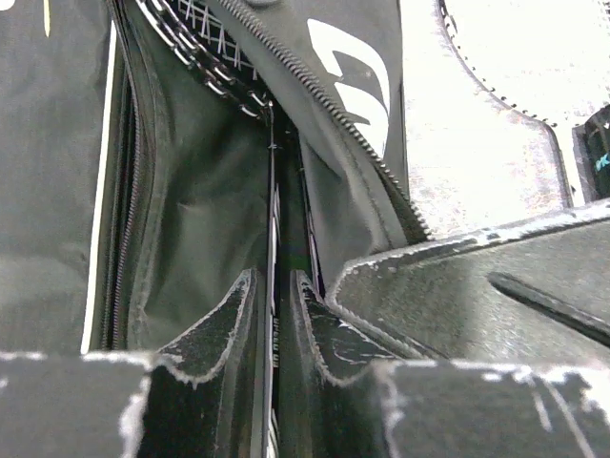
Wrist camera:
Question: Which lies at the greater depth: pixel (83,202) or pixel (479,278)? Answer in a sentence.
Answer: Pixel (83,202) is more distant.

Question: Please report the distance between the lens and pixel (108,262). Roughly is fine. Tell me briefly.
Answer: 214 millimeters or so.

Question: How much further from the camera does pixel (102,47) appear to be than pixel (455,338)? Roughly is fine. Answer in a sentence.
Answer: It's 151 millimeters deeper.

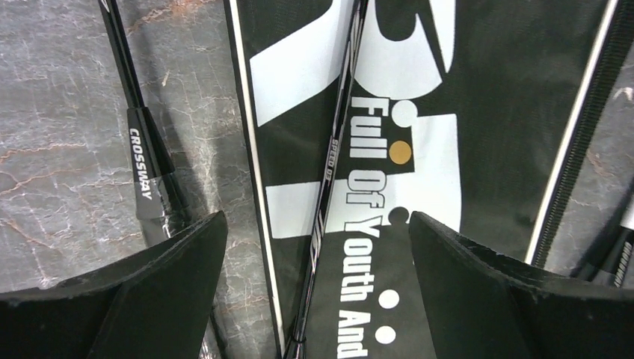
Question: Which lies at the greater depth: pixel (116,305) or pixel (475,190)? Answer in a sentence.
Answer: Pixel (475,190) is more distant.

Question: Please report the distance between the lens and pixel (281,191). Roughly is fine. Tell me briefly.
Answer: 165 millimeters or so.

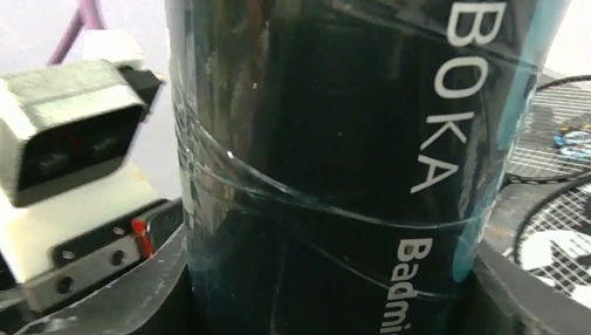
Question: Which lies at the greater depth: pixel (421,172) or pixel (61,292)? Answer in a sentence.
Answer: Pixel (61,292) is more distant.

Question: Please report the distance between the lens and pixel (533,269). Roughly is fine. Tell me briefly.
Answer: 454 millimeters or so.

